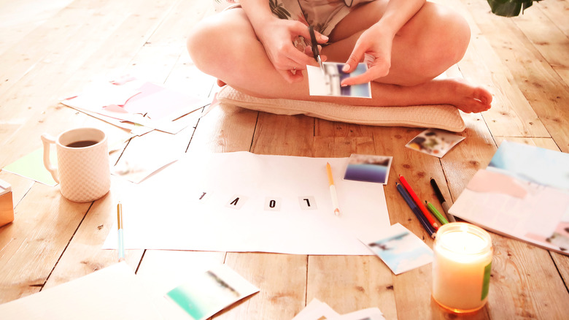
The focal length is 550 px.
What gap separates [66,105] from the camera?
1.70m

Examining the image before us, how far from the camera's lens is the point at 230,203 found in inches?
48.6

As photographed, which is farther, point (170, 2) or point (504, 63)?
point (170, 2)

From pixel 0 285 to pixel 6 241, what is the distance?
0.46ft

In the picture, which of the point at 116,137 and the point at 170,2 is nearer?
the point at 116,137

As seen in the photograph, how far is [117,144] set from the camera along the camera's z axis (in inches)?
59.4

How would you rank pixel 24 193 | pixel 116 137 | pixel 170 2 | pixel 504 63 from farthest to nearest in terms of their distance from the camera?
pixel 170 2
pixel 504 63
pixel 116 137
pixel 24 193

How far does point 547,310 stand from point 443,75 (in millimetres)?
1071

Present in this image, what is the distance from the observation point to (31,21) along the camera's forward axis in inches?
97.6

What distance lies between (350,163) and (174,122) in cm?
56

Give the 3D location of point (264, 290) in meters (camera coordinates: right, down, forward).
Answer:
(-0.04, 0.24, 1.00)

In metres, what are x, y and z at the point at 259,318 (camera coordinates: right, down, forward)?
(-0.04, 0.27, 0.94)

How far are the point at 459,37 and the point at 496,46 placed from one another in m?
0.74

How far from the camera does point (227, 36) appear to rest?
59.1 inches

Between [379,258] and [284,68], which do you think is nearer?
[379,258]

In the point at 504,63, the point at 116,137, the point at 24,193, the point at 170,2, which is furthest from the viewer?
the point at 170,2

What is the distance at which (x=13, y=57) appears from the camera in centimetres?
205

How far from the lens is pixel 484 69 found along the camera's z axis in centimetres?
194

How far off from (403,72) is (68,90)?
1.07 m

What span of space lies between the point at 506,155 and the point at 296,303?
74 centimetres

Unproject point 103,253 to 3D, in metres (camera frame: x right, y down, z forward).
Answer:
(-0.36, 0.19, 1.10)

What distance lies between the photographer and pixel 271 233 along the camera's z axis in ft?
3.75

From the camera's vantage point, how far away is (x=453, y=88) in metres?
1.56
